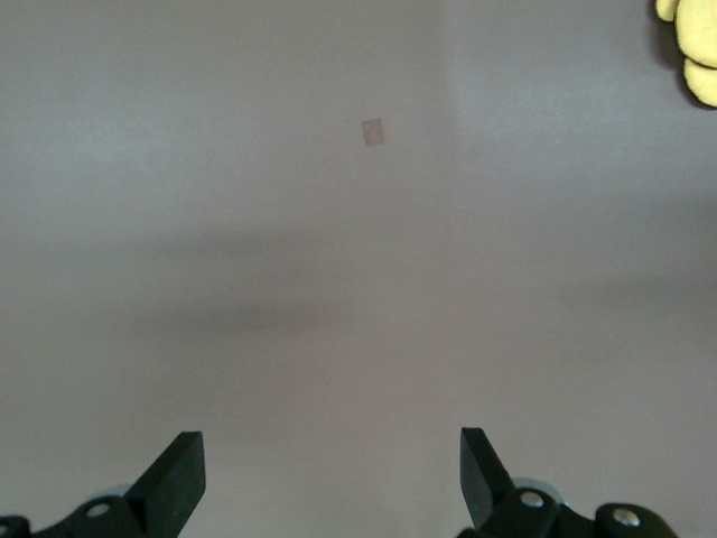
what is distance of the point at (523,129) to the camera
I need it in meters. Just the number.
0.507
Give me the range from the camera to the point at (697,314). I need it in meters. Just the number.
0.542
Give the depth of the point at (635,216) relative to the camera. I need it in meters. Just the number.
0.521
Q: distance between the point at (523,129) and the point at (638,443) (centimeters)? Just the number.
45.0
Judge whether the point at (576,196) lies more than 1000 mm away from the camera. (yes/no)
no
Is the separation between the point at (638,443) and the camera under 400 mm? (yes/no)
no
